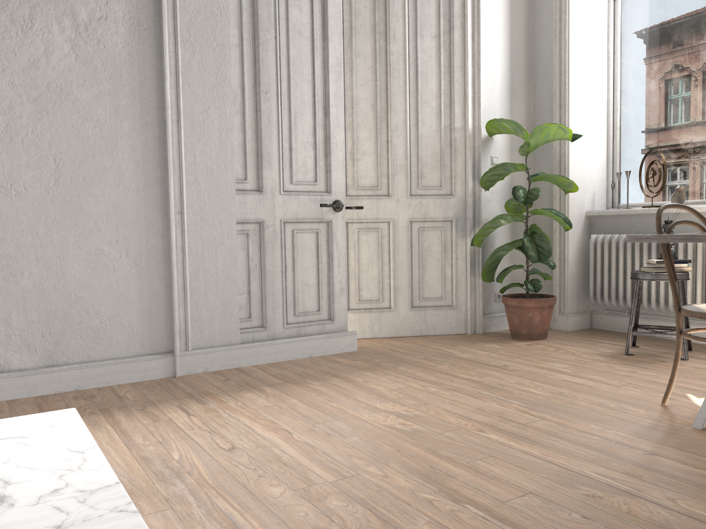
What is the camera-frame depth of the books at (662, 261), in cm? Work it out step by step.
Edges: (645, 262), (691, 261)
Real size across the view ≈ 29.3 cm
Apparent size = √((691 - 645)² + (262 - 261)²) = 46 px
Focal length ≈ 610 px
Distance = focal length × real size / apparent size = 610 × 29.3 / 46 = 388.5 cm
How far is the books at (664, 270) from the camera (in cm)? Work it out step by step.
Edges: (640, 270), (692, 269)
Real size across the view ≈ 32.8 cm
Apparent size = √((692 - 640)² + (270 - 269)²) = 52 px
Distance = focal length × real size / apparent size = 610 × 32.8 / 52 = 384.8 cm
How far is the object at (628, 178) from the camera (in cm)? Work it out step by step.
Edges: (627, 170), (627, 208)
Real size across the view ≈ 29.5 cm
Apparent size = 208 - 170 = 38 px
Distance = focal length × real size / apparent size = 610 × 29.5 / 38 = 473.6 cm
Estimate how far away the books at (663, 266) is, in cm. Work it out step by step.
Edges: (641, 267), (690, 266)
Real size across the view ≈ 30.5 cm
Apparent size = √((690 - 641)² + (267 - 266)²) = 49 px
Distance = focal length × real size / apparent size = 610 × 30.5 / 49 = 379.7 cm
